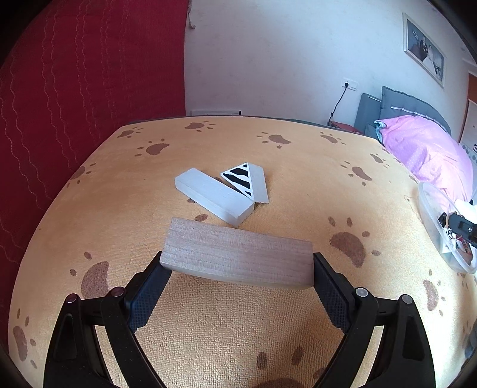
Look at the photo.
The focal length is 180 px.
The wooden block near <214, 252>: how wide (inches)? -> Maybe 1.2 inches.
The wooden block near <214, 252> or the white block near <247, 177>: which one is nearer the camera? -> The wooden block is closer.
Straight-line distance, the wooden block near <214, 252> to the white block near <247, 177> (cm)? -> Around 10.2 centimetres.
